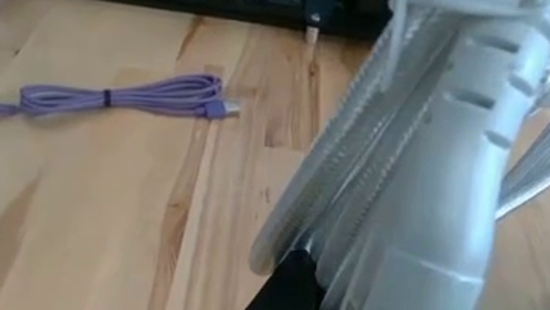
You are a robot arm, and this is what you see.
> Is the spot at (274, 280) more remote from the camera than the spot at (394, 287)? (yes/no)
yes
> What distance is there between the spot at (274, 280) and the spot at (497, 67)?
I get 5.0 centimetres.
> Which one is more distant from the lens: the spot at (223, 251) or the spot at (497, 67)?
The spot at (223, 251) is more distant.
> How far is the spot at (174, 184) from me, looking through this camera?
34.4 centimetres or so.
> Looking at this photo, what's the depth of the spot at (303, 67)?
46.2 centimetres, roughly.
